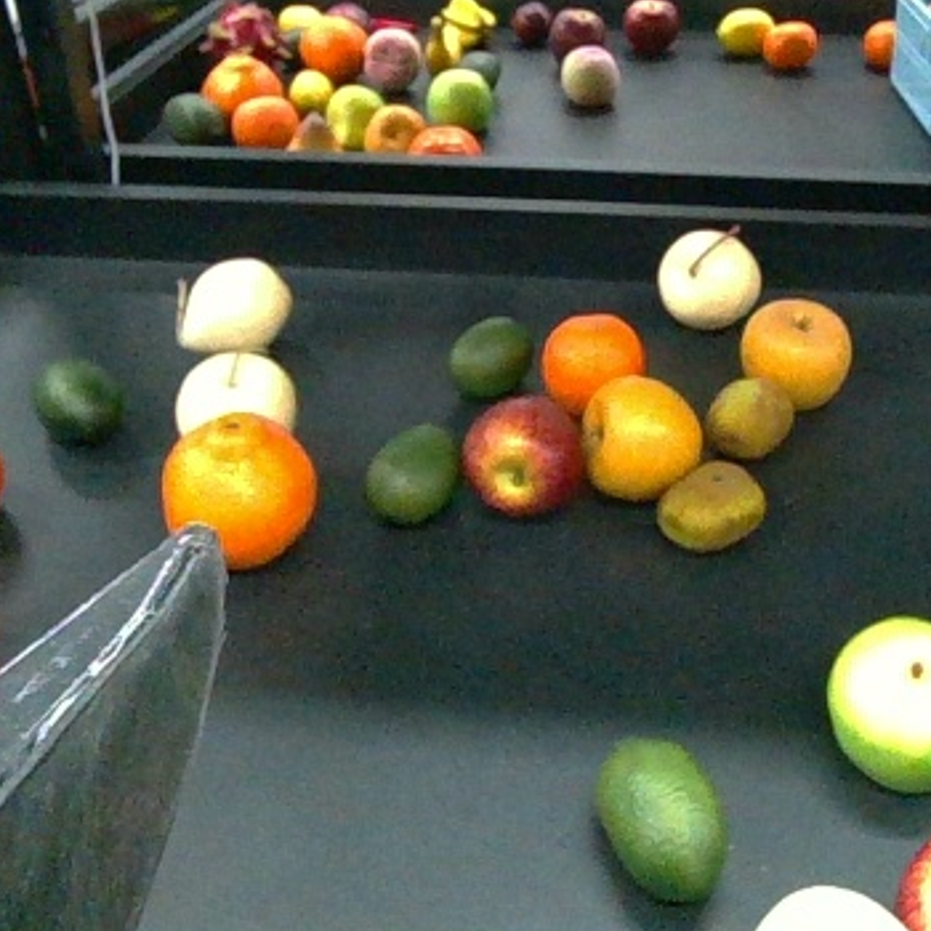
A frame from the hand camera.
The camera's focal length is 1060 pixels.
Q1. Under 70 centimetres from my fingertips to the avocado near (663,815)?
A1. yes

